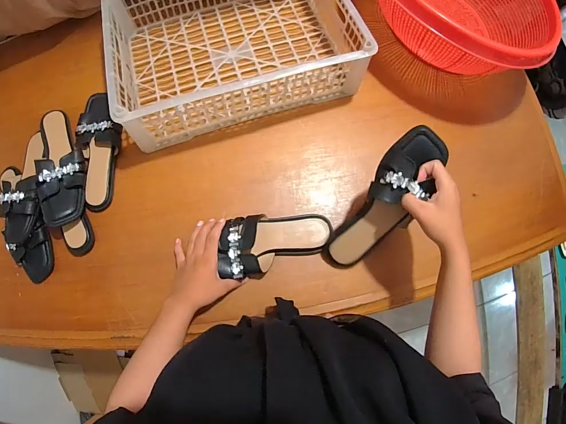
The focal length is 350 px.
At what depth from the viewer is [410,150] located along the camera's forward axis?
0.449 m

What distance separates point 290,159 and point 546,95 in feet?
5.299

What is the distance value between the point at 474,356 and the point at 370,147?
405mm

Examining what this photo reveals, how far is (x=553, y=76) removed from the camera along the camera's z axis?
4.203 feet

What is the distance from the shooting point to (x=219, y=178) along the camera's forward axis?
1.970 ft

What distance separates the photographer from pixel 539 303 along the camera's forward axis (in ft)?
3.645

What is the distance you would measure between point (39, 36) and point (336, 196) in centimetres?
81.5

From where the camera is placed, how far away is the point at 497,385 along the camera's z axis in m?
1.206

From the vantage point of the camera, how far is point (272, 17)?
666 mm

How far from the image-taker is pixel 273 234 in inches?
22.36

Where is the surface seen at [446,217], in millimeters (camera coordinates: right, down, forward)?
(206, 11, 411)

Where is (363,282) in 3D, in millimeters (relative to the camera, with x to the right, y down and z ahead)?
(136, 121, 578)

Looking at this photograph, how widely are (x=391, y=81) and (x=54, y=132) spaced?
68.1cm

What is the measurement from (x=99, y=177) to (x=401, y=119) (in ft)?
1.906

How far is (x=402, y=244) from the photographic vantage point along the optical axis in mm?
574

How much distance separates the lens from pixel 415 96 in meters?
0.652

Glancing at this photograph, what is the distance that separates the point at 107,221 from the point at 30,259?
0.611 ft

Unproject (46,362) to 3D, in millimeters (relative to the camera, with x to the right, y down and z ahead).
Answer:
(-854, 597, 1008)
